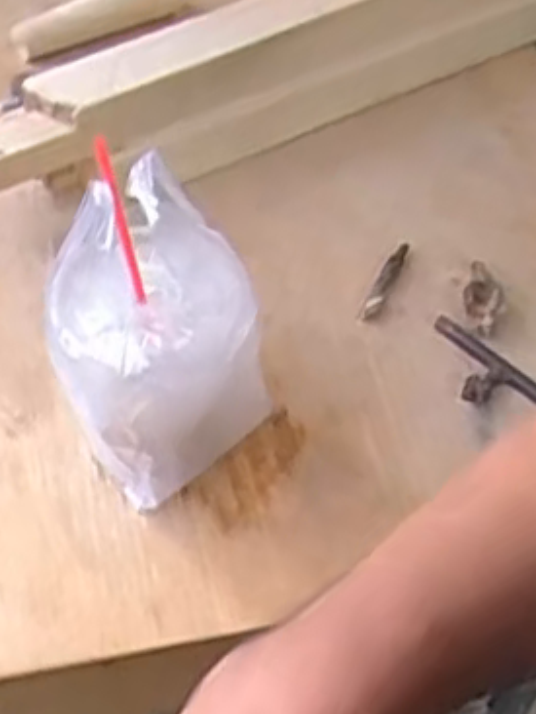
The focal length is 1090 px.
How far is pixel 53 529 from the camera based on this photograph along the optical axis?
70.7cm

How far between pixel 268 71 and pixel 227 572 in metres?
0.427

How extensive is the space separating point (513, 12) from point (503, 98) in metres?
0.084

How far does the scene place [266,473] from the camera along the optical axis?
741 mm

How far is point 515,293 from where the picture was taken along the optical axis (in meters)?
0.868

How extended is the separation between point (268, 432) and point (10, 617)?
0.212m

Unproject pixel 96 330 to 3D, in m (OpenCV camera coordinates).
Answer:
(-0.100, -0.015, 0.628)

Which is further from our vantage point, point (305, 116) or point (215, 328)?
point (305, 116)

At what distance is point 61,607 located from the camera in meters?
0.671

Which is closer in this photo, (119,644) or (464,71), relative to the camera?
(119,644)

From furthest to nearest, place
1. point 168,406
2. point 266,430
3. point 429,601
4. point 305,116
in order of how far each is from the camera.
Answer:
1. point 305,116
2. point 266,430
3. point 168,406
4. point 429,601

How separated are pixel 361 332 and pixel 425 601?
483 millimetres

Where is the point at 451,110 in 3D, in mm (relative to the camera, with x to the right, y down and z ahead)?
(161, -219, 979)

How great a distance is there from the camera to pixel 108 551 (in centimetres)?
69.5

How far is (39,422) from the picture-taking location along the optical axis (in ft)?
2.491

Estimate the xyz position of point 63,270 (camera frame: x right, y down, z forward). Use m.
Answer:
(-0.121, -0.051, 0.638)

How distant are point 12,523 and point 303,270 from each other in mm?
296

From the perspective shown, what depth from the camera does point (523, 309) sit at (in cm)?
85.1

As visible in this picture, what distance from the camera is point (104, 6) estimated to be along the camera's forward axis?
3.439ft

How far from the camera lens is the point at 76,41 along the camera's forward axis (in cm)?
106.7

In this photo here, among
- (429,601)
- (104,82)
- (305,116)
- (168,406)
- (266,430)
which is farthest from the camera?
(305,116)

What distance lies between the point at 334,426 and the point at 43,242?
0.307 meters
